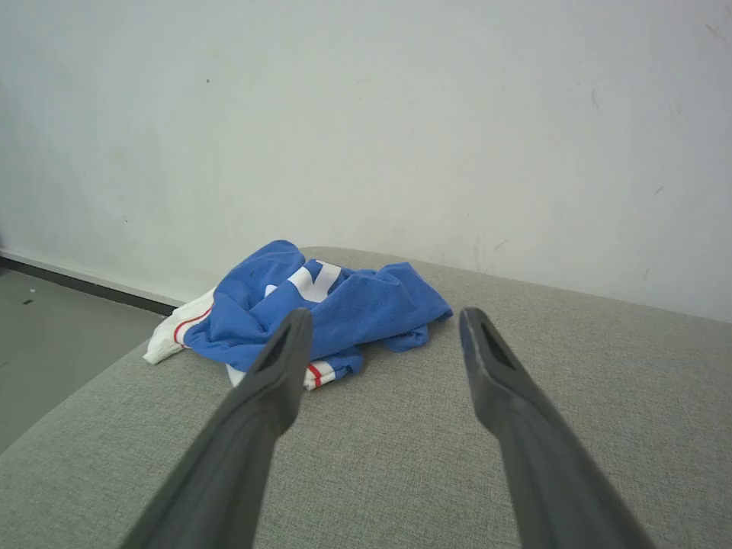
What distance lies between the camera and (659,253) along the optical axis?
1.729 feet

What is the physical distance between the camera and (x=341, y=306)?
0.304 meters

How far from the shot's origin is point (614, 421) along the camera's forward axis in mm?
261

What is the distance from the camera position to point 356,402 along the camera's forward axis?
0.289m

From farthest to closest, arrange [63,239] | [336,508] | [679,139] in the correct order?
1. [63,239]
2. [679,139]
3. [336,508]

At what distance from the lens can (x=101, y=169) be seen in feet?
2.956

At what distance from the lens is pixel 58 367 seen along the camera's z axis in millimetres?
896

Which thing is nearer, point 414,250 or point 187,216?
point 414,250

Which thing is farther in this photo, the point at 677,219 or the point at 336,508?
the point at 677,219

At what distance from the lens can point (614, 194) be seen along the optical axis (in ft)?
1.699

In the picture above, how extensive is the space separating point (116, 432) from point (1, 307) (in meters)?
1.175

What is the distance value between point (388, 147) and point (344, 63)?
0.472 feet

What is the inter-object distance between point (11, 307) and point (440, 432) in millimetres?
1341

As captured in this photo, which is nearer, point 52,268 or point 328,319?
point 328,319

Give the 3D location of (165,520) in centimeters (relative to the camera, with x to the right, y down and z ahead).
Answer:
(-2.8, 3.5, 5.5)

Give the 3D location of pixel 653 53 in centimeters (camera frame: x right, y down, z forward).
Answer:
(36.0, -27.8, 42.7)

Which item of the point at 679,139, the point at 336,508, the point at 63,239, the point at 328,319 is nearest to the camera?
the point at 336,508

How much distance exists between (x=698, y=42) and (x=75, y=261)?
1433mm

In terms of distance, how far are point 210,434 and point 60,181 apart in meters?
1.196

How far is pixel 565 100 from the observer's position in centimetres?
49.0

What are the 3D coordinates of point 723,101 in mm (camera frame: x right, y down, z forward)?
(449, -218, 418)

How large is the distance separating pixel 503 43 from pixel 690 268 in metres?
0.428

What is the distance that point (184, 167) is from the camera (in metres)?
0.802
